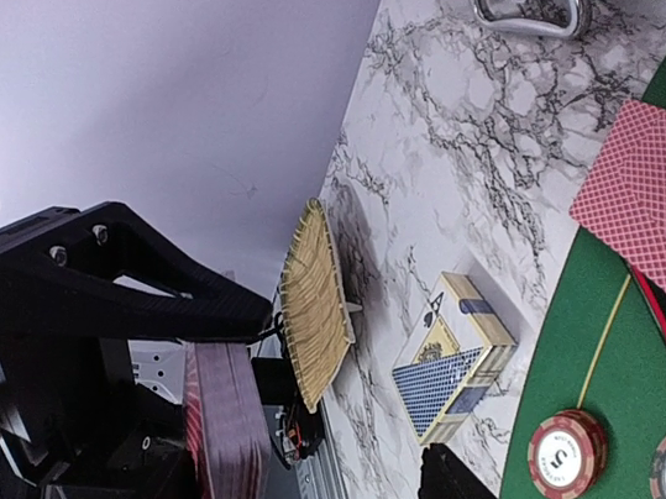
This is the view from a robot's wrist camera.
> Pixel (244, 51) from pixel (617, 1), distance in centimeters? A rough figure will do. Leave out the unit.
43
> Which has the larger depth value, pixel (244, 51) or pixel (622, 403)?
pixel (244, 51)
> Find the distance between pixel (272, 253) and the camera. Give it in centimeters. A rough figure will do. Leave out the unit.
67
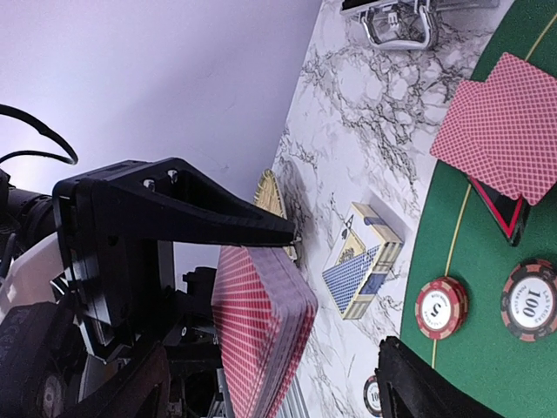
> Pixel (480, 137) from pixel (451, 124), distance in centimeters? A rough figure will do. Leave out the unit.
3
> Which has the larger depth value, pixel (246, 60) or pixel (451, 124)?
pixel (246, 60)
> Find the distance between pixel (420, 138) and the camera. Give it in centimeters. A rough figure will do. Leave out the unit.
22
